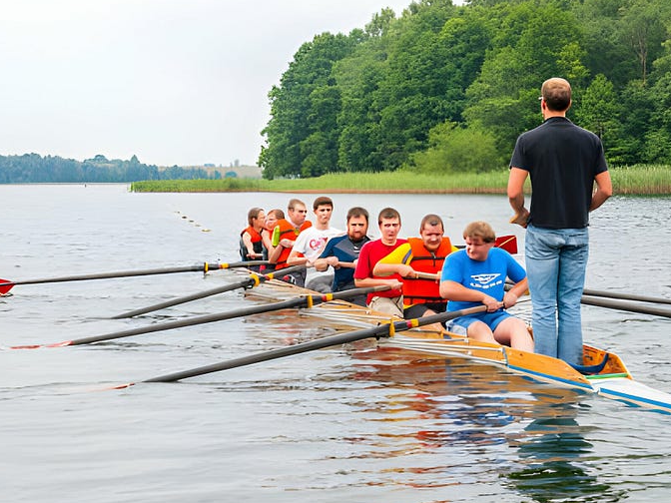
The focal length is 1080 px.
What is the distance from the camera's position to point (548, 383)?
917 cm

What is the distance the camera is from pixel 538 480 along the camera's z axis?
6.71 m

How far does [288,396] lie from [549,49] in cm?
7161

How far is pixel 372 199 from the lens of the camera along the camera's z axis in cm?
6878

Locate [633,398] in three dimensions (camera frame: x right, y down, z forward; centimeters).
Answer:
(228, 112, 823)

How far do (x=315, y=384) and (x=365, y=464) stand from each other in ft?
10.8

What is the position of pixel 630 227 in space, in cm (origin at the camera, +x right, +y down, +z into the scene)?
(985, -82, 3613)

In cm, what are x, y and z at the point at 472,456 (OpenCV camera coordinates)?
(94, 140, 735)

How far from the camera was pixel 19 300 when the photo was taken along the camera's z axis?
1891 centimetres

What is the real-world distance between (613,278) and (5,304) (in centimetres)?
1113

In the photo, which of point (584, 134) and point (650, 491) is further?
point (584, 134)

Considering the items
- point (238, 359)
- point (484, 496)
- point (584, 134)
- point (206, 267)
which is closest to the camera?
point (484, 496)

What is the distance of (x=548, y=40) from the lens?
7770cm

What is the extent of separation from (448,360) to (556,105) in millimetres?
3909

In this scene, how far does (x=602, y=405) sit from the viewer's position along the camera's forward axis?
29.1 ft

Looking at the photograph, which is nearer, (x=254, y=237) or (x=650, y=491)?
(x=650, y=491)

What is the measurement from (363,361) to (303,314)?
4.18 m

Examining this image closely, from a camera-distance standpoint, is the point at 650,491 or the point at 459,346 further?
the point at 459,346

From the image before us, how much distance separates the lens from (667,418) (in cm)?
827

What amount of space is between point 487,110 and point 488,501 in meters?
73.1

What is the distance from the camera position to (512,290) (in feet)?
32.6

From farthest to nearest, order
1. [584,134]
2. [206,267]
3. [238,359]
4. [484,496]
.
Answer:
1. [206,267]
2. [238,359]
3. [584,134]
4. [484,496]

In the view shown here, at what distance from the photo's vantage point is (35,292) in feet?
66.6
